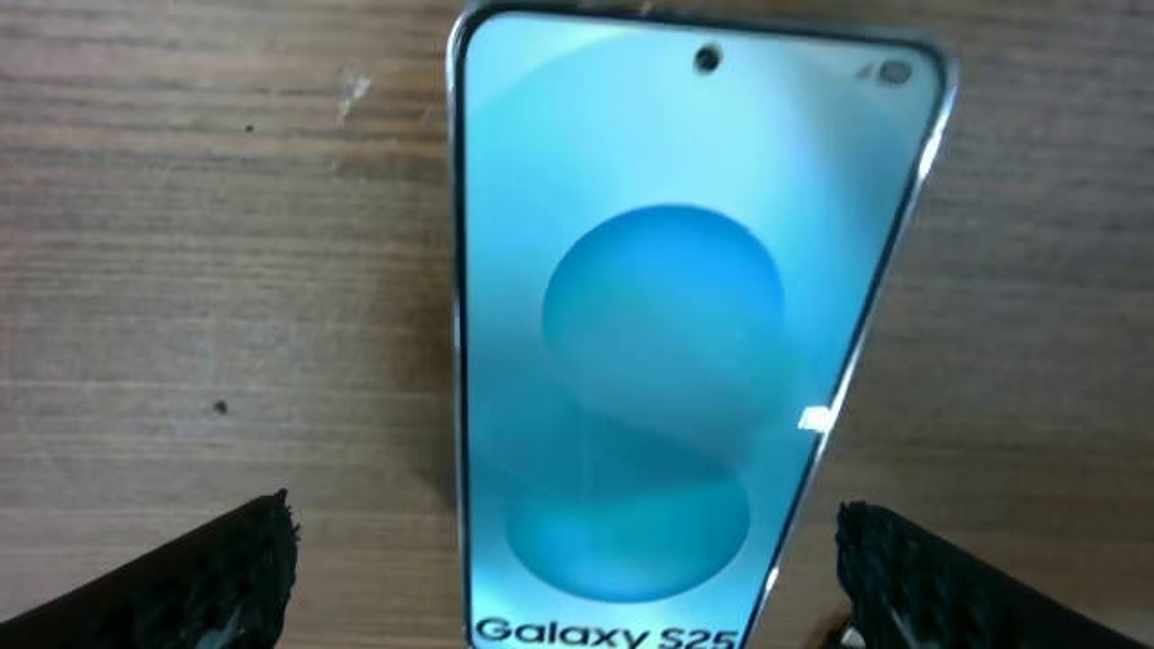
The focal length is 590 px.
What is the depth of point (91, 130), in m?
0.09
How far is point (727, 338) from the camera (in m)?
0.10
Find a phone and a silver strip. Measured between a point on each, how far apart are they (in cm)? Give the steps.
Phone: pixel (695, 152), depth ≈ 8.6 cm
Silver strip: pixel (920, 172), depth ≈ 8.9 cm
Difference in the image plane ≈ 3.5 cm
Depth difference = 8.9 - 8.6 = 0.3 cm
Straight-line distance = √(difference in the image plane² + depth difference²) = √(3.5² + 0.3²) = 3.5 cm
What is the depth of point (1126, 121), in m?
0.09
